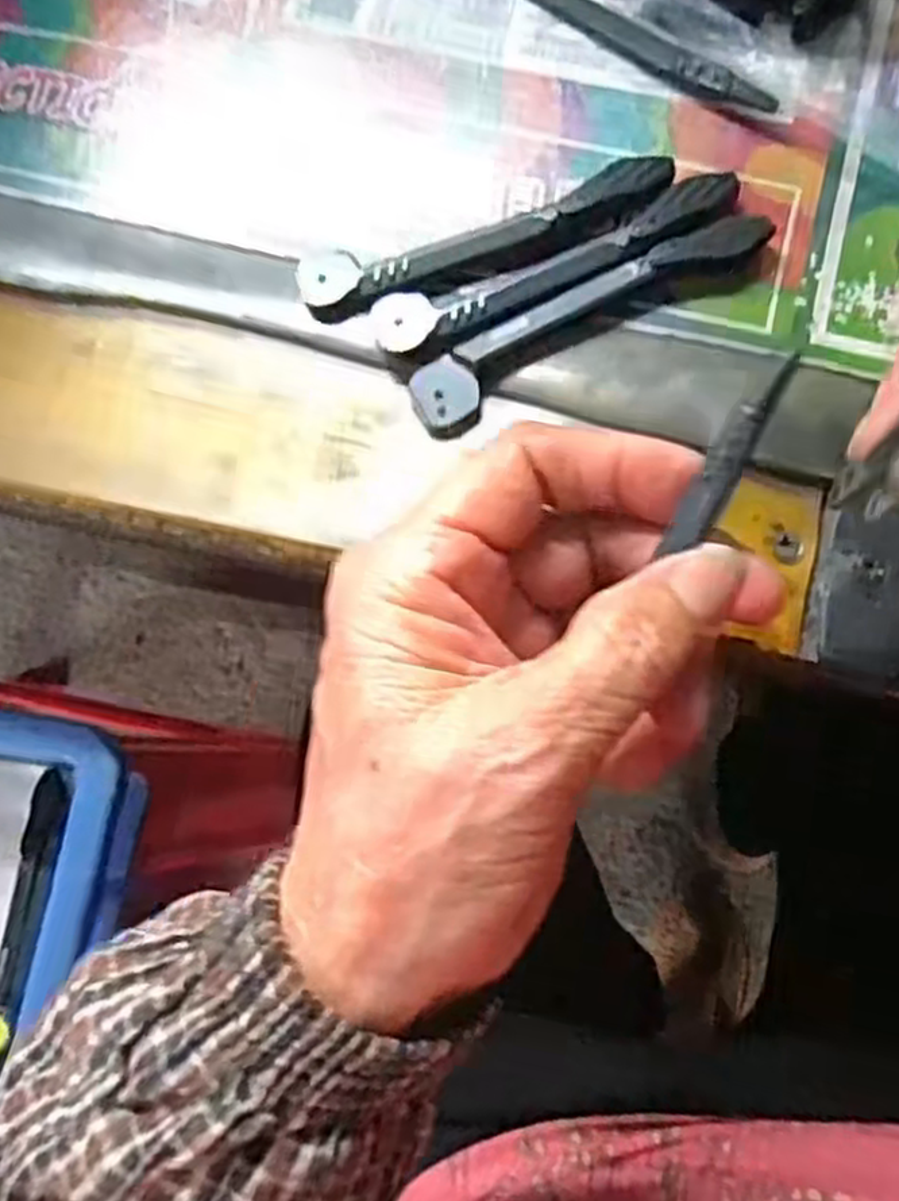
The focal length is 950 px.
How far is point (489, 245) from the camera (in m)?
0.25
